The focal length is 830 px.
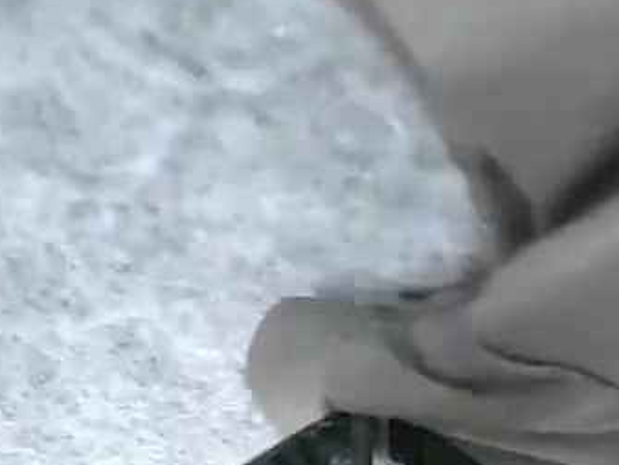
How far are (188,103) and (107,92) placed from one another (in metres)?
0.01

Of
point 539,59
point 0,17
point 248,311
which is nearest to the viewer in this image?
point 539,59

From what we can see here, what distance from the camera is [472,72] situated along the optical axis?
0.10 meters

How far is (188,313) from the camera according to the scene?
14.2cm

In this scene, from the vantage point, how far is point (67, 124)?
122 millimetres

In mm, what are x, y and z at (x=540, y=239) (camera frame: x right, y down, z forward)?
(31, 1, 107)

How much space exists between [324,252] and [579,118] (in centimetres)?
4.5

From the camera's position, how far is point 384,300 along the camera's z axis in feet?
0.41

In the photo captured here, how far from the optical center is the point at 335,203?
0.384ft

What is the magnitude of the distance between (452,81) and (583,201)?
0.073 feet

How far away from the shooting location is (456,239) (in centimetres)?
11.5

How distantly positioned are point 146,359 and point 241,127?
2.34 inches

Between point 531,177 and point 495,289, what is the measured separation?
20 mm

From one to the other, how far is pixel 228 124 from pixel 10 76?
30mm

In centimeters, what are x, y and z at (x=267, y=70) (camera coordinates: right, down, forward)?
(-0.5, -2.0, 10.6)

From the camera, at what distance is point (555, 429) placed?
0.12 metres

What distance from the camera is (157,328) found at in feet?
0.48

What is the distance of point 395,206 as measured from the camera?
4.49 inches

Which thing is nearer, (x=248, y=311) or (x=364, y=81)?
(x=364, y=81)

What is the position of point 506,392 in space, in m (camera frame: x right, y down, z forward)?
(0.030, 0.025, 0.124)

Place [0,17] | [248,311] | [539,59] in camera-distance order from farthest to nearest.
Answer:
[248,311], [0,17], [539,59]

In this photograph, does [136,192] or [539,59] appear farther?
[136,192]

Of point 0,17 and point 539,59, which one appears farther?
point 0,17
